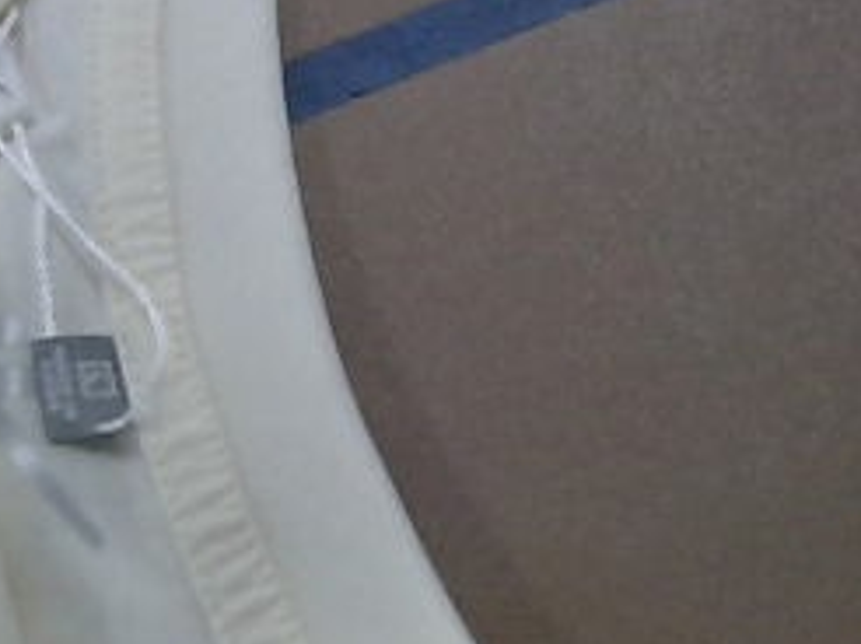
| depth to the small label at pixel (78, 365) | 21.2 cm |
| width across the small label at pixel (78, 365) | 1.2 cm |
